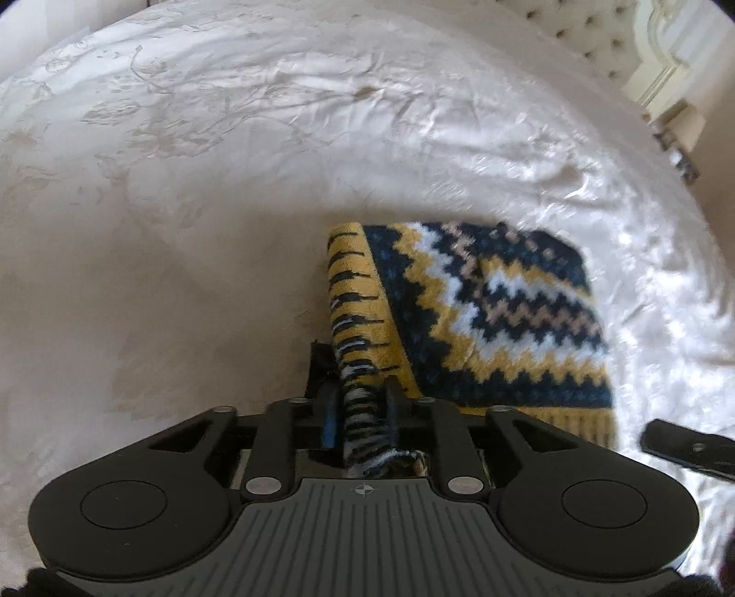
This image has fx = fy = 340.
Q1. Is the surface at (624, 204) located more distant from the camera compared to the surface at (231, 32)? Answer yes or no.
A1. yes

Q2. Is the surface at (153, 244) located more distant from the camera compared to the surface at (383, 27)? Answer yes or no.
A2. no

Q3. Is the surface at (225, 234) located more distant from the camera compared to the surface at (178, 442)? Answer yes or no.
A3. yes

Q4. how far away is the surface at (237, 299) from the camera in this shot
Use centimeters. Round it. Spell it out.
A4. eighteen centimetres

